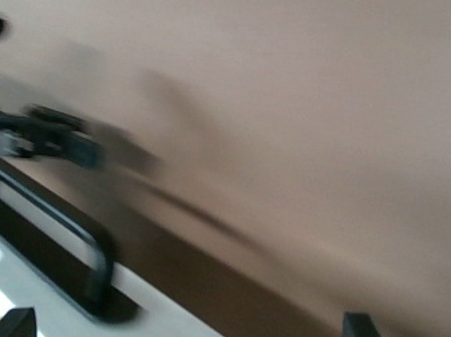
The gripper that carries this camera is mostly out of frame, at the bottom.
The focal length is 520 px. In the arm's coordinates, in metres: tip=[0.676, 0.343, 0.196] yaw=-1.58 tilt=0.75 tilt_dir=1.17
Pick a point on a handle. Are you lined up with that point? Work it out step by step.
Handle: pixel (54, 205)
Going straight down, the gripper lands at: (416, 268)
Offset right in the picture ≈ -0.137 m
Offset up in the picture ≈ 0.041 m
Picture right, in the arm's axes = (cos(yaw), sin(yaw)) = (cos(-1.58), sin(-1.58)) = (-0.009, -1.000)
Picture up, in the arm's axes = (-sin(yaw), cos(yaw)) = (1.000, -0.009)
Move = offset right * picture right + offset up * picture up = -0.137 * (-0.009, -1.000) + 0.041 * (1.000, -0.009) = (0.042, 0.137) m
New position = tip + move = (0.676, 0.343) + (0.042, 0.137) = (0.718, 0.480) m
Length of the move = sqrt(0.042^2 + 0.137^2) = 0.143 m
Lined up (within 0.02 m)? 0.143 >= 0.02, so no
